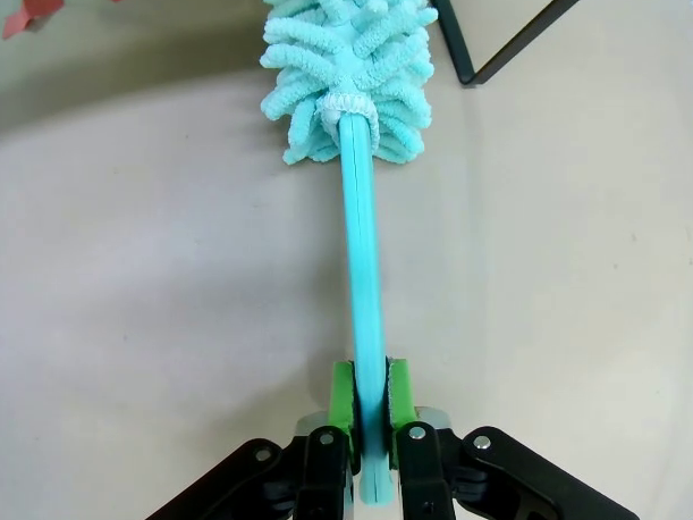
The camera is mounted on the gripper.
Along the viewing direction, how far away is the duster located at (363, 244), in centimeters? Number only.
13.3
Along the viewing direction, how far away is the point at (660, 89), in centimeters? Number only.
26.1
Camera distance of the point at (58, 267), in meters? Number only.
0.158
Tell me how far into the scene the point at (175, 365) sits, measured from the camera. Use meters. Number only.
0.168
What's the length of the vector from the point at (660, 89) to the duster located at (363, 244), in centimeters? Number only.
33.0
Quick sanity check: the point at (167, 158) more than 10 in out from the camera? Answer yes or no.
no
